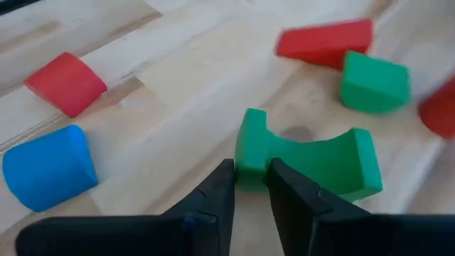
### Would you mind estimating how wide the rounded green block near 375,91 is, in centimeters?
I'd put it at 3.9 cm.

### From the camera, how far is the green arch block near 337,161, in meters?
The green arch block near 337,161 sits about 0.109 m away.

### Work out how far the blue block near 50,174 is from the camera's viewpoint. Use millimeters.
Somewhere near 113 mm.

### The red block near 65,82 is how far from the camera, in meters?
0.141 m, roughly.

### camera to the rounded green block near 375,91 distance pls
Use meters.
The camera is 0.137 m from the rounded green block near 375,91.

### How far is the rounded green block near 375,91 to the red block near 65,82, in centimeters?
Around 18.7 cm, point to point.

